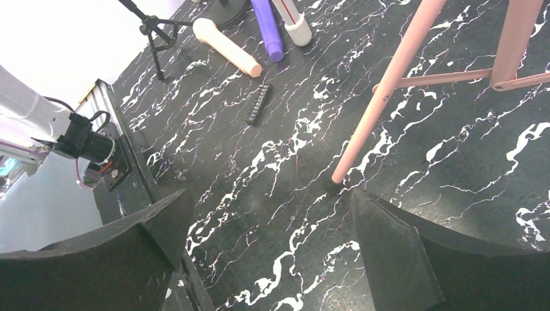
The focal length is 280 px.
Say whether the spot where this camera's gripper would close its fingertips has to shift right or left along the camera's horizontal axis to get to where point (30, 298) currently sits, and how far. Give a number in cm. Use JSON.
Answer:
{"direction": "left", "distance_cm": 4.5}

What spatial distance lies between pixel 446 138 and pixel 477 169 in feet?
0.153

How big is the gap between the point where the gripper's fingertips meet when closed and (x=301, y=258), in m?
0.228

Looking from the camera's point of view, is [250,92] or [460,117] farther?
[250,92]

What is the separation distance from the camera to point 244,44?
1.857 feet

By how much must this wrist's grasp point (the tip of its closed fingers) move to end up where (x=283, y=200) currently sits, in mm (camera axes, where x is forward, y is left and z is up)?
(242, -13, -39)

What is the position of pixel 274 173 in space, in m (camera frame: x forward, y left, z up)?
(0.416, 0.002, -0.022)

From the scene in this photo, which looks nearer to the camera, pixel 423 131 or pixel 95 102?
pixel 423 131

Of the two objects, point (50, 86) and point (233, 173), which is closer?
point (233, 173)

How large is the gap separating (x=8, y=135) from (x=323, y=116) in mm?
876

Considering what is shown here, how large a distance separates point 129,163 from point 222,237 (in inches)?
12.47

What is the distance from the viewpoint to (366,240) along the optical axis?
0.410ft

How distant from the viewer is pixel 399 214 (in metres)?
0.102

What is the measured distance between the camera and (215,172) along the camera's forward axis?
47.3 cm

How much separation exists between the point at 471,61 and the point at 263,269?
1.209 ft

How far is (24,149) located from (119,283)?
3.251 feet

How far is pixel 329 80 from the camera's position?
1.418ft

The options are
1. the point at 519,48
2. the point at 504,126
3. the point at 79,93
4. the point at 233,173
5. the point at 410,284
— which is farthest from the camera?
the point at 79,93

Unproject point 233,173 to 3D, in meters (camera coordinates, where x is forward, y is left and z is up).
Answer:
(0.454, 0.068, -0.024)

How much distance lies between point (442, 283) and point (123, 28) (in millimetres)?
943

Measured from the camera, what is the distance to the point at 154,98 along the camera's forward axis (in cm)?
65.4

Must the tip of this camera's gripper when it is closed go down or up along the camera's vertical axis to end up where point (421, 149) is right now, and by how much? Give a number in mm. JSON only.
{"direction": "up", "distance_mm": 30}

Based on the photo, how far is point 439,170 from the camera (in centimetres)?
31.2

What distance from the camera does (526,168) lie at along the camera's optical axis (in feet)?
0.904

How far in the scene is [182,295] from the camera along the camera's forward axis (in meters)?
0.415

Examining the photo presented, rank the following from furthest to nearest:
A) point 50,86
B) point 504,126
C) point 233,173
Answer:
1. point 50,86
2. point 233,173
3. point 504,126

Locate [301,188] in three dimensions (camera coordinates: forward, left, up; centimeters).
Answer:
(38.5, -3.5, -4.2)
